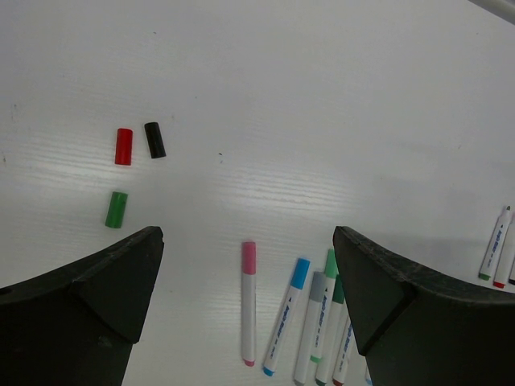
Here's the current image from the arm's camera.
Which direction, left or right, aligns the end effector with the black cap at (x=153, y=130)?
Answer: left
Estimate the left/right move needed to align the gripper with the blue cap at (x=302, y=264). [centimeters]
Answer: 5.1 right
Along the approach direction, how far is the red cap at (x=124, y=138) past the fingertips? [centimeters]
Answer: 12.2
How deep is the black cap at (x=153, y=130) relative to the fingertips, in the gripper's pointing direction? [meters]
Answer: 0.133
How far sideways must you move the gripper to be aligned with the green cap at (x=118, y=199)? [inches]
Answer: 4.4 left
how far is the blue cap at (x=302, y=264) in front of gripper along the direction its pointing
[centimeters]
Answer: 7.0
